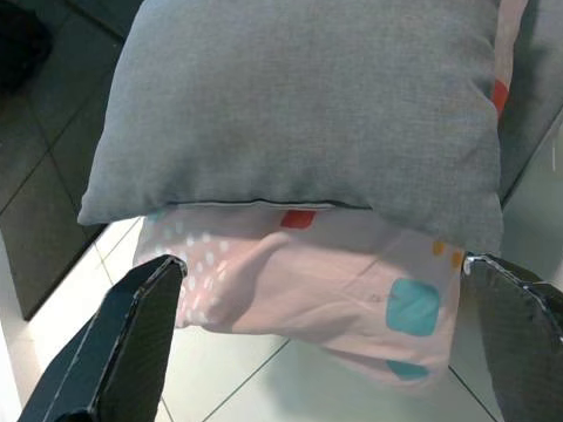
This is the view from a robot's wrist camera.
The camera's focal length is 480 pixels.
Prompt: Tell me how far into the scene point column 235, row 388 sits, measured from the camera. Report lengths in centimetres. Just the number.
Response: 102.6

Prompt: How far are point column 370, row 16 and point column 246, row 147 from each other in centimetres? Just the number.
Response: 12.7

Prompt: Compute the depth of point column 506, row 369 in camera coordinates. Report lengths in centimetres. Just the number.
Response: 9.2

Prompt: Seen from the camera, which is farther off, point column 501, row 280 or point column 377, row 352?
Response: point column 377, row 352

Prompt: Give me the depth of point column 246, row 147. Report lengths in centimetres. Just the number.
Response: 36.1

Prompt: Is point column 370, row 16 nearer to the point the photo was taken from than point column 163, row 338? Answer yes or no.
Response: no

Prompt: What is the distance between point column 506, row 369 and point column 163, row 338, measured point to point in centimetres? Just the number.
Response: 7.0

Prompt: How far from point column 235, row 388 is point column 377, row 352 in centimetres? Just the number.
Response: 68.2

